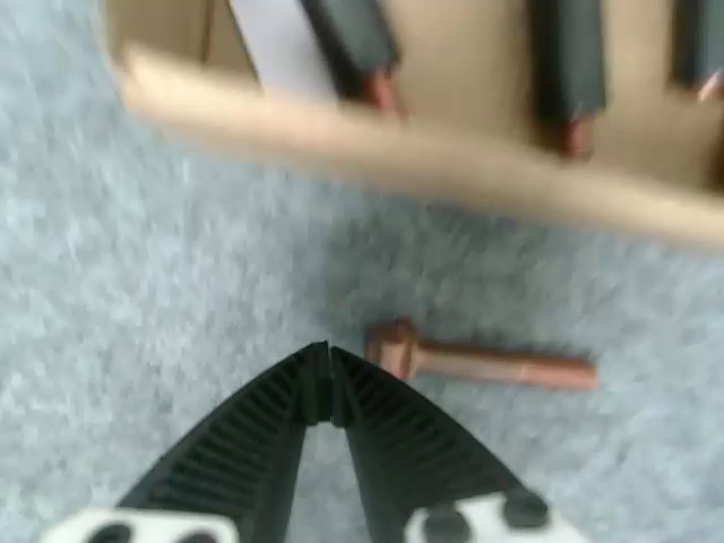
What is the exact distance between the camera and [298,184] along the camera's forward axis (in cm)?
14.1

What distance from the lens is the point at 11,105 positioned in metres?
0.125

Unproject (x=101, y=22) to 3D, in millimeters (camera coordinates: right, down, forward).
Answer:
(-63, -61, 125)

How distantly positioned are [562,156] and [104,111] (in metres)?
0.125

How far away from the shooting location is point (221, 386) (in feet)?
0.478

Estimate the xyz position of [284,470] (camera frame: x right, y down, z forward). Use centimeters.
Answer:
(-1.4, 3.6, 9.2)

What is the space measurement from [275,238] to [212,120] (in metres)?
0.071

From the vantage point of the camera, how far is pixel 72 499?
0.468 feet

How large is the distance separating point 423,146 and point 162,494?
65 millimetres

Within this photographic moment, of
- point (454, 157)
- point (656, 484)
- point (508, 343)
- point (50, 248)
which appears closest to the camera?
point (454, 157)

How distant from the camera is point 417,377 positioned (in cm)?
15.8

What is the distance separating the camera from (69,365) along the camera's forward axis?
5.39 inches

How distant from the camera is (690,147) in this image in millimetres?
159

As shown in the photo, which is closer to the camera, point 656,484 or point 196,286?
point 196,286

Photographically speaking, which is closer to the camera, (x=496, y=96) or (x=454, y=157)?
(x=454, y=157)

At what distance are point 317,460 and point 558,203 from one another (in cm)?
10.9

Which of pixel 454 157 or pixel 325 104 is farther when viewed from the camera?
pixel 325 104

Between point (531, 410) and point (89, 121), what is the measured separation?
0.153 metres

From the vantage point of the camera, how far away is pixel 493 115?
0.482 ft

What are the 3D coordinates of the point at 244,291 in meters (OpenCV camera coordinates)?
(-0.032, 0.005, 0.143)

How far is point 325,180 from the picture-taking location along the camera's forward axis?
142 mm

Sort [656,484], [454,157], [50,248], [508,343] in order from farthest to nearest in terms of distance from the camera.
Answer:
[656,484]
[508,343]
[50,248]
[454,157]
